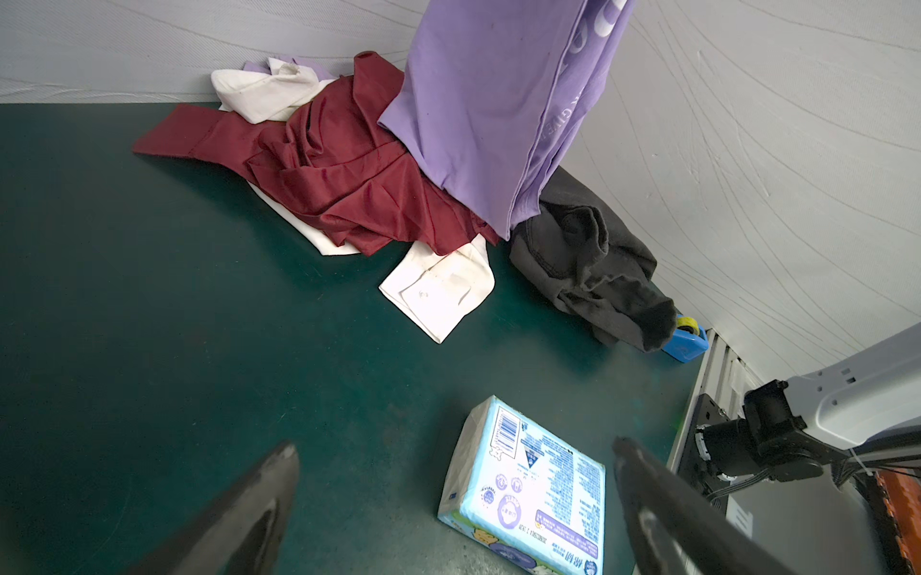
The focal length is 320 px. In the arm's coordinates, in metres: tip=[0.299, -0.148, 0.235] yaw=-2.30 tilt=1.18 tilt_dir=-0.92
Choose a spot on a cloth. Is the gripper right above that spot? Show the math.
Cloth: pixel (436, 286)
Going straight down, the gripper lands at: (334, 525)
Error right in the image ≈ 0.076 m
Error up in the image ≈ 0.239 m
Image right, in the arm's axes = (cos(yaw), sin(yaw)) = (cos(-2.30), sin(-2.30)) = (-0.666, -0.746)
Image up, in the arm's axes = (-sin(yaw), cos(yaw)) = (0.746, -0.666)
Move = error right · image right + error up · image up = 0.076 · (-0.666, -0.746) + 0.239 · (0.746, -0.666) = (0.128, -0.216) m
Goal = tip + move = (0.299, -0.148) + (0.128, -0.216) = (0.427, -0.364) m
Length of the move = √(0.128² + (-0.216)²) = 0.251 m
Lined up (within 0.02 m)? 0.251 ≥ 0.02, so no
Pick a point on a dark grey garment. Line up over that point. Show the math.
Dark grey garment: pixel (580, 256)
Going straight down, the gripper lands at: (334, 525)
Error right in the image ≈ 0.265 m
Error up in the image ≈ 0.295 m
Image right, in the arm's axes = (cos(yaw), sin(yaw)) = (cos(-2.30), sin(-2.30)) = (-0.666, -0.746)
Image up, in the arm's axes = (-sin(yaw), cos(yaw)) = (0.746, -0.666)
Move = error right · image right + error up · image up = 0.265 · (-0.666, -0.746) + 0.295 · (0.746, -0.666) = (0.044, -0.394) m
Goal = tip + move = (0.299, -0.148) + (0.044, -0.394) = (0.343, -0.542) m
Length of the move = √(0.044² + (-0.394)²) = 0.396 m
Lined up before the move (within 0.02 m)? 0.396 ≥ 0.02, so no
